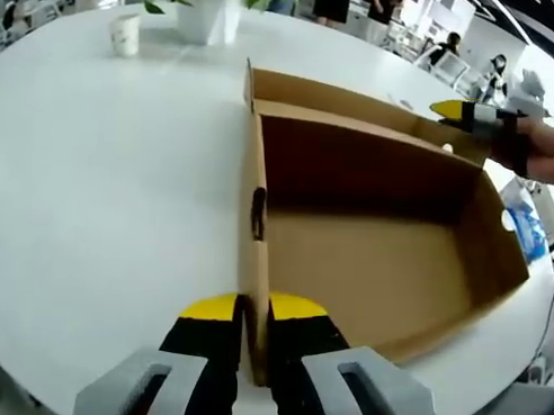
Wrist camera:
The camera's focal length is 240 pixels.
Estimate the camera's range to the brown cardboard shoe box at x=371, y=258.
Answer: 19.5 cm
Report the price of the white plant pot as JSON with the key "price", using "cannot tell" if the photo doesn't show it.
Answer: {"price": "cannot tell"}
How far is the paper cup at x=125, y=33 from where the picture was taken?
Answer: 28.8 cm
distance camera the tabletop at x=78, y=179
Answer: 18.0 cm
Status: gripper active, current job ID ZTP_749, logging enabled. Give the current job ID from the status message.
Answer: ZTP_749
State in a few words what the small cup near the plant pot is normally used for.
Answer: holding drinks
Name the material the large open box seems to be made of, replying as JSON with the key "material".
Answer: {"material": "cardboard"}
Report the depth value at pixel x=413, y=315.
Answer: 17.4 cm
